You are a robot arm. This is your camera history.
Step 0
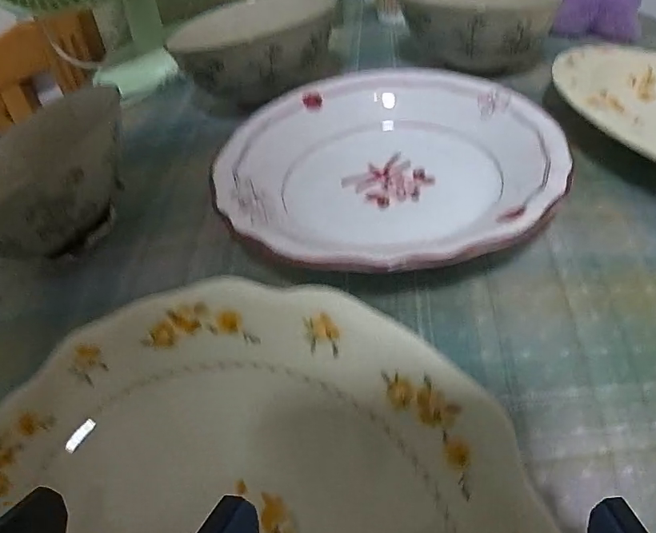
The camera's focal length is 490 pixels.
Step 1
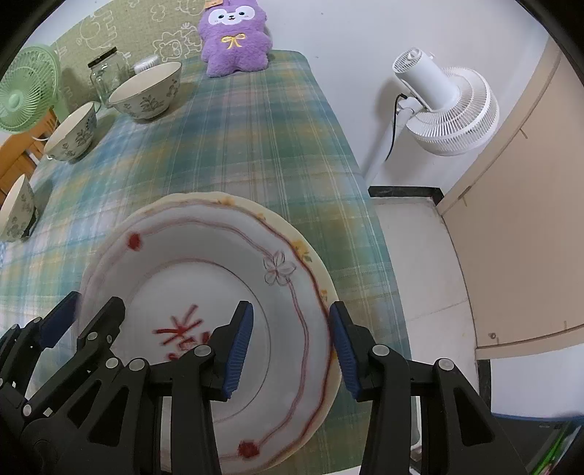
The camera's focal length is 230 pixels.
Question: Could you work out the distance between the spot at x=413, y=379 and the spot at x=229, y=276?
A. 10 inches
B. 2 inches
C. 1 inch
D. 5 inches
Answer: D

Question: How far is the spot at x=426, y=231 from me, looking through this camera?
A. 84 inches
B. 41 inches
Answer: B

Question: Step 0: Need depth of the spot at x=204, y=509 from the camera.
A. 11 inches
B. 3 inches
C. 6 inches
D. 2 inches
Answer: C

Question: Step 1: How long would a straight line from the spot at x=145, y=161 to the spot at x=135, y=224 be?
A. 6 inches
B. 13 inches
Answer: A

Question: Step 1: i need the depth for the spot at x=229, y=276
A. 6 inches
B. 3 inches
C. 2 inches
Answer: A

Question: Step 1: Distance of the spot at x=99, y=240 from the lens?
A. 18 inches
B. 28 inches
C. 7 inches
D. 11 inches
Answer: C

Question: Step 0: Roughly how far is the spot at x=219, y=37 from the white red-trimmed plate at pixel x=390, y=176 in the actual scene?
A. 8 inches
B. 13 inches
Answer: A

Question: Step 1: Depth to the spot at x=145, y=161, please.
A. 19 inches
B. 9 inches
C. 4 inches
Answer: B

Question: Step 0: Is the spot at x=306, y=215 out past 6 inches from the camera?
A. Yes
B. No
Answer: A

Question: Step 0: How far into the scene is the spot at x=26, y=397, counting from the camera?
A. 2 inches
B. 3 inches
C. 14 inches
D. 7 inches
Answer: D

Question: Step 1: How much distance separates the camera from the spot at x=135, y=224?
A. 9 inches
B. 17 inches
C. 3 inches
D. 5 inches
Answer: D

